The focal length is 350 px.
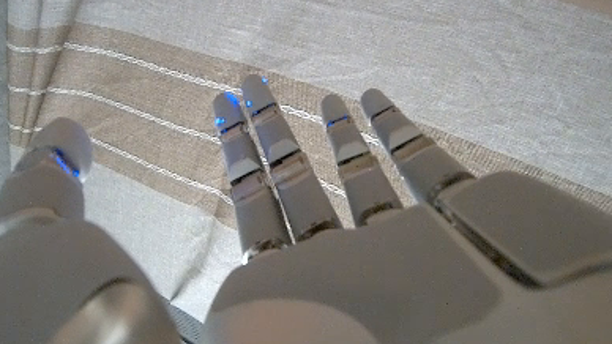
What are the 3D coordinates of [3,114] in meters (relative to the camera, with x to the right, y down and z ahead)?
(-0.868, -0.151, 0.928)

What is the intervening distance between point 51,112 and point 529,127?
1067 mm

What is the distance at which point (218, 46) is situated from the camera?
27.11 inches

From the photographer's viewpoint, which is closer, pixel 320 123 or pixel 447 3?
pixel 447 3

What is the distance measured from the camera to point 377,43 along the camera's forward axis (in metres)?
0.602

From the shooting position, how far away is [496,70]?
0.565 m

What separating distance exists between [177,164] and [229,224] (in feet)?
0.584

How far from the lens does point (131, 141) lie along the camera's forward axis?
0.817 m

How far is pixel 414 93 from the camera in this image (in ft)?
1.989

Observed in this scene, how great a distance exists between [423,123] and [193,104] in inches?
18.37

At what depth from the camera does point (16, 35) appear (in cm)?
83.5

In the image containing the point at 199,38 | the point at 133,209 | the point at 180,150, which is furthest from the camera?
the point at 133,209

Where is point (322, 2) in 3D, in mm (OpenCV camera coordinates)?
(28, -278, 608)

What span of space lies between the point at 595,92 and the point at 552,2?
0.439 feet

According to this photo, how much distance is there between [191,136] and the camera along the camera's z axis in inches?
30.02

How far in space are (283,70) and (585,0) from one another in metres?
0.448

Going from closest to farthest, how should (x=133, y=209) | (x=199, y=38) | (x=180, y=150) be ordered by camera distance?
(x=199, y=38) < (x=180, y=150) < (x=133, y=209)

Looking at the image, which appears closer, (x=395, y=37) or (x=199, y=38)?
(x=395, y=37)

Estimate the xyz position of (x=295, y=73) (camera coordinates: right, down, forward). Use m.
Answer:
(-0.021, -0.173, 0.653)

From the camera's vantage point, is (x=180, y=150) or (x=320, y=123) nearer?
(x=320, y=123)

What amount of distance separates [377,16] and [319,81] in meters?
0.142

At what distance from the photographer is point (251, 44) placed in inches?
26.28

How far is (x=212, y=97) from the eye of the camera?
72.2 centimetres
